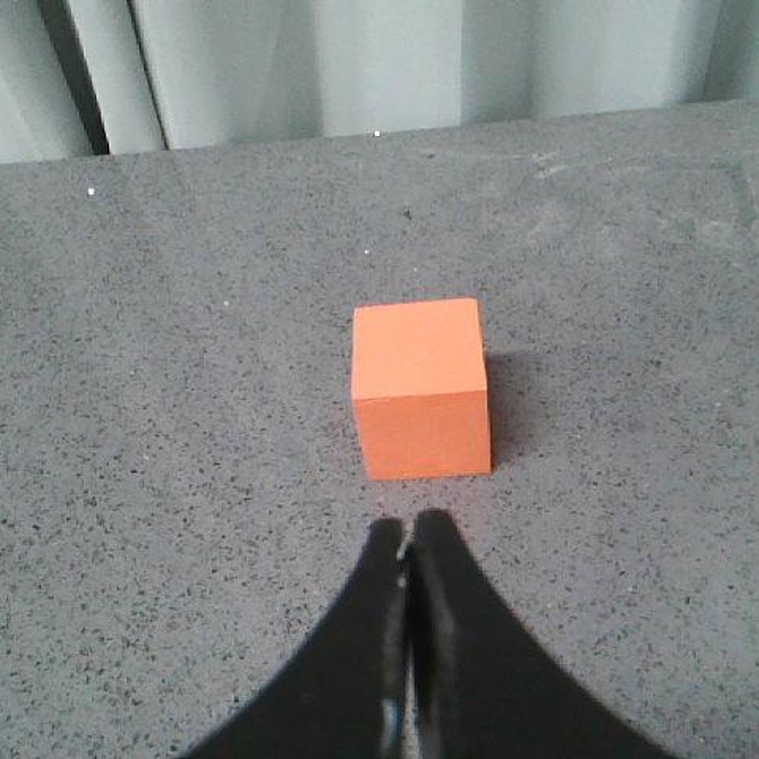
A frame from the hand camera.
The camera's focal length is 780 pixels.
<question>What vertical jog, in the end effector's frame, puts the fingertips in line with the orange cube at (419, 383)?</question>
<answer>Down 5.6 cm</answer>
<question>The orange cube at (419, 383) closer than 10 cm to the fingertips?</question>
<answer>No</answer>
